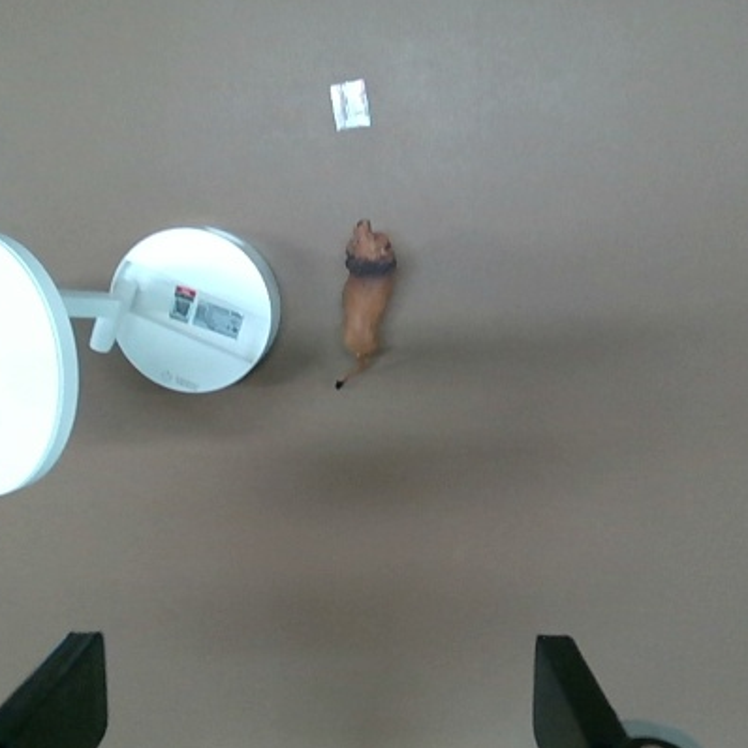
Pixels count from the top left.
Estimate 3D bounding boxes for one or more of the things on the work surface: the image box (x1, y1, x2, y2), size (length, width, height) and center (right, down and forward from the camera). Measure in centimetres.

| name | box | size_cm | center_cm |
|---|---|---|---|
| brown animal figurine | [336, 220, 397, 389] | [12.2, 3.2, 7.3] | [-0.5, -4.2, 50.2] |

